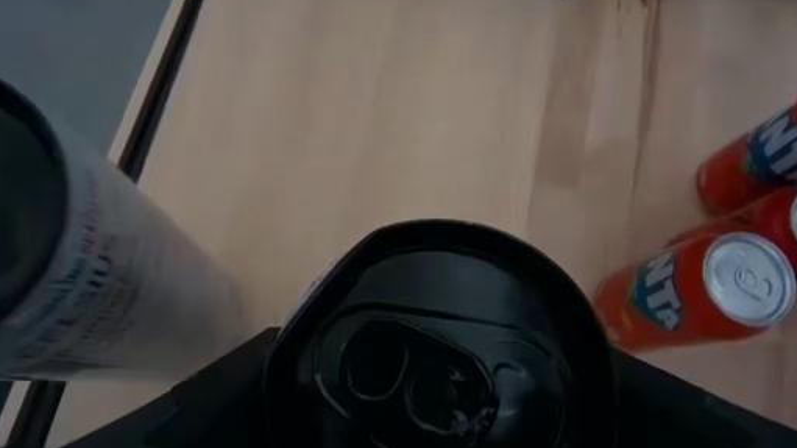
L/R offset to the orange can at pixel (710, 292) from the tips in centimeters? Return JSON. Positive means right. -> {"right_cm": 17.7}
In end-effector terms, how much left/right and up/down until the tool tip points at the silver canned beverage at pixel (46, 278) in centimeters? Return JSON. Count right and down as positive. -> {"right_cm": -6.7, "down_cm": -2.4}
gripper pushed 9.5 centimeters where it points... still short of the orange can at pixel (710, 292)? Return JSON. -> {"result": true}
